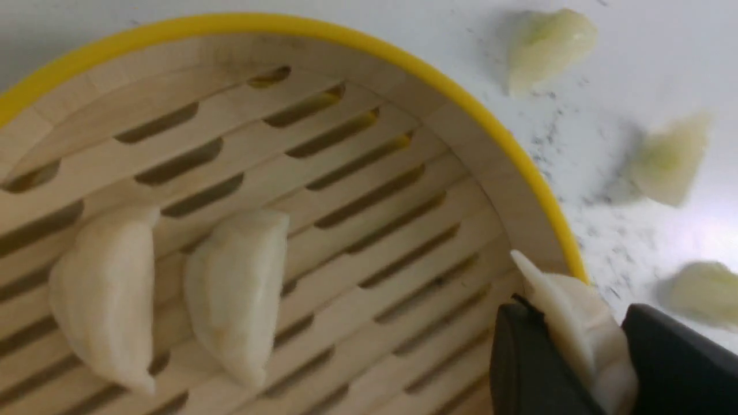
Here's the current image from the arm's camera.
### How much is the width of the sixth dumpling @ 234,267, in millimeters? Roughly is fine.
Probably around 33 mm.

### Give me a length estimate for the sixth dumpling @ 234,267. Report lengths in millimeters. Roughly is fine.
It's 53 mm long.

